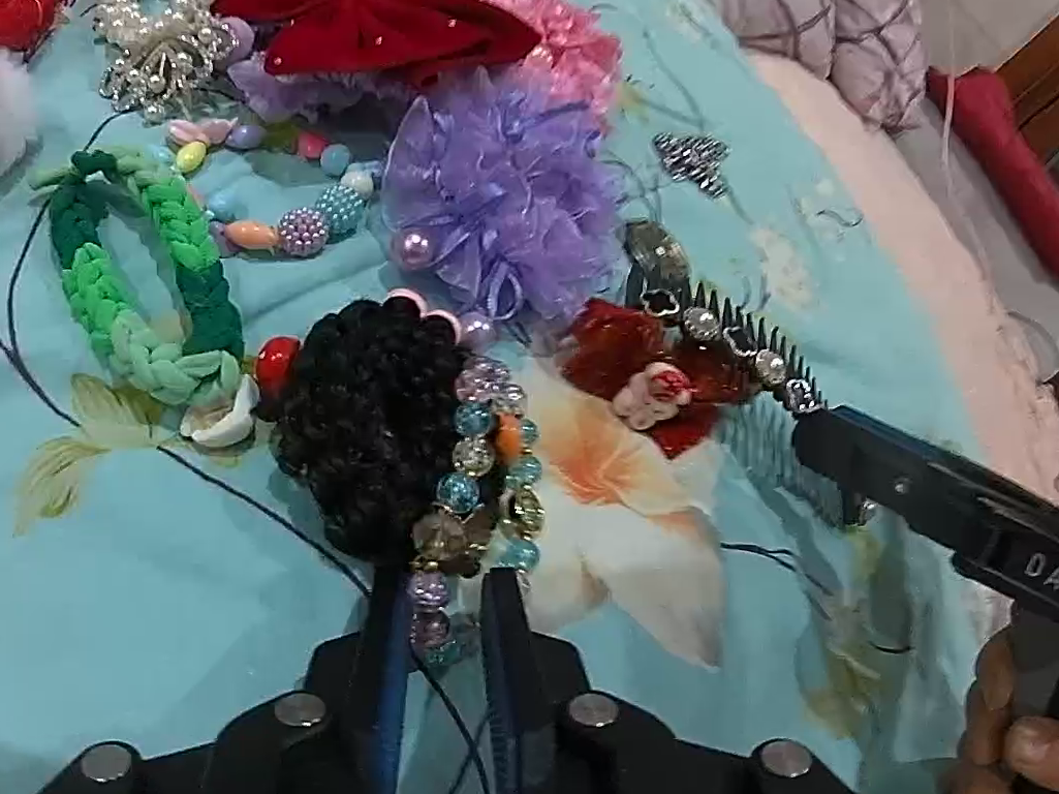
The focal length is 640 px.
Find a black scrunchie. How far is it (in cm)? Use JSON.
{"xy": [367, 410], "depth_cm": 12.7}
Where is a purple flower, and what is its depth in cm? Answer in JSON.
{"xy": [493, 168], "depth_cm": 15.6}
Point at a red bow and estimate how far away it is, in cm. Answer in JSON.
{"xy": [418, 28], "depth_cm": 16.1}
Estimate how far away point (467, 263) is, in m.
0.161
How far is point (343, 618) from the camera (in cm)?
12.6
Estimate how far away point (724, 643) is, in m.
0.150
